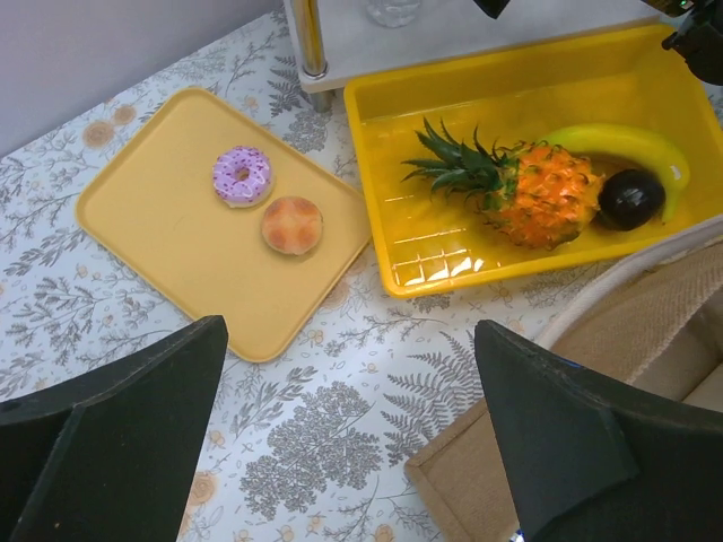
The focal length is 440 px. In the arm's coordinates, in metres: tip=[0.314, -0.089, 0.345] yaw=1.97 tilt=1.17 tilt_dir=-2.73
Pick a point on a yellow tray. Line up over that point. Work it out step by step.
Yellow tray: pixel (151, 208)
Going straight down, the gripper lands at: (361, 383)
Error right in the picture ≈ -0.245 m
Error up in the picture ≈ 0.196 m
Picture right, in the arm's axes = (cos(yaw), sin(yaw)) = (cos(1.97), sin(1.97)) = (-0.389, 0.921)
Picture up, in the arm's axes = (-sin(yaw), cos(yaw)) = (-0.921, -0.389)
Move = error right × picture right + error up × picture up = -0.245 × (-0.389, 0.921) + 0.196 × (-0.921, -0.389) = (-0.085, -0.302) m
Target = tip + move = (0.314, -0.089) + (-0.085, -0.302) = (0.229, -0.391) m
Distance to move = √((-0.085)² + (-0.302)²) = 0.314 m
Lined up already (within 0.02 m)? 0.314 ≥ 0.02, so no
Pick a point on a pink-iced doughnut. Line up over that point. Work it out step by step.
Pink-iced doughnut: pixel (242, 169)
Going straight down, the gripper lands at: (361, 383)
Error right in the picture ≈ -0.135 m
Error up in the picture ≈ 0.232 m
Picture right, in the arm's axes = (cos(yaw), sin(yaw)) = (cos(1.97), sin(1.97)) = (-0.389, 0.921)
Picture up, in the arm's axes = (-sin(yaw), cos(yaw)) = (-0.921, -0.389)
Move = error right × picture right + error up × picture up = -0.135 × (-0.389, 0.921) + 0.232 × (-0.921, -0.389) = (-0.161, -0.215) m
Target = tip + move = (0.314, -0.089) + (-0.161, -0.215) = (0.153, -0.304) m
Distance to move = √((-0.161)² + (-0.215)²) = 0.269 m
Lined up already (within 0.02 m)? 0.269 ≥ 0.02, so no
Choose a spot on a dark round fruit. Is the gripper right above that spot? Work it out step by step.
Dark round fruit: pixel (630, 198)
Going straight down, the gripper lands at: (361, 383)
Error right in the picture ≈ 0.270 m
Error up in the picture ≈ 0.178 m
Picture right, in the arm's axes = (cos(yaw), sin(yaw)) = (cos(1.97), sin(1.97)) = (-0.389, 0.921)
Picture up, in the arm's axes = (-sin(yaw), cos(yaw)) = (-0.921, -0.389)
Move = error right × picture right + error up × picture up = 0.270 × (-0.389, 0.921) + 0.178 × (-0.921, -0.389) = (-0.269, 0.179) m
Target = tip + move = (0.314, -0.089) + (-0.269, 0.179) = (0.045, 0.090) m
Distance to move = √((-0.269)² + 0.179²) = 0.323 m
Lined up (within 0.02 m)? 0.323 ≥ 0.02, so no
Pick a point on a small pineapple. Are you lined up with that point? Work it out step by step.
Small pineapple: pixel (533, 191)
Going straight down, the gripper lands at: (361, 383)
Error right in the picture ≈ 0.160 m
Error up in the picture ≈ 0.167 m
Picture right, in the arm's axes = (cos(yaw), sin(yaw)) = (cos(1.97), sin(1.97)) = (-0.389, 0.921)
Picture up, in the arm's axes = (-sin(yaw), cos(yaw)) = (-0.921, -0.389)
Move = error right × picture right + error up × picture up = 0.160 × (-0.389, 0.921) + 0.167 × (-0.921, -0.389) = (-0.216, 0.082) m
Target = tip + move = (0.314, -0.089) + (-0.216, 0.082) = (0.098, -0.007) m
Distance to move = √((-0.216)² + 0.082²) = 0.231 m
Lined up (within 0.02 m)? 0.231 ≥ 0.02, so no
